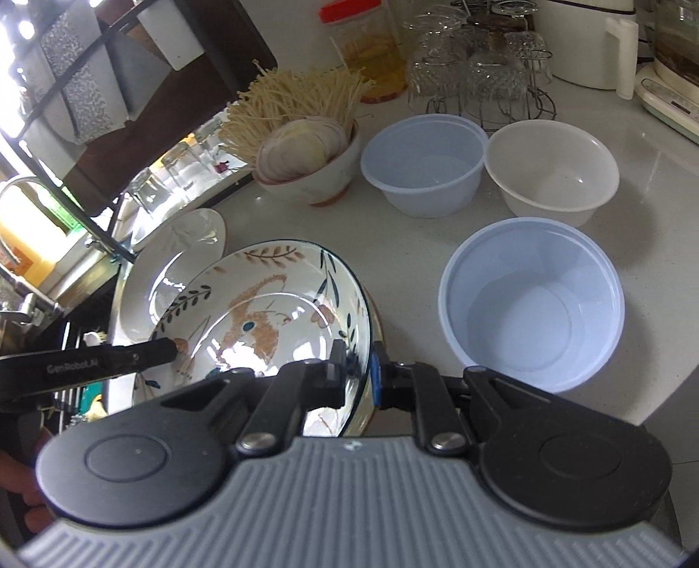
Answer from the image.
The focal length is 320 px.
For the spot at pixel (x=581, y=306) versus the spot at pixel (x=409, y=76), closer to the camera is the spot at pixel (x=581, y=306).
From the lens, the spot at pixel (x=119, y=157) is about 38 cm away.
From where the picture was taken, the spot at pixel (x=218, y=407) is about 7 cm away.
Comparing how far the spot at pixel (x=410, y=490) and the spot at pixel (x=411, y=195) are from the camera, the nearer is the spot at pixel (x=410, y=490).
The camera is separated from the spot at pixel (x=449, y=43) by 26 cm.
The 3D distance between the spot at pixel (x=409, y=76) and the spot at pixel (x=581, y=306) comes to 28 cm.
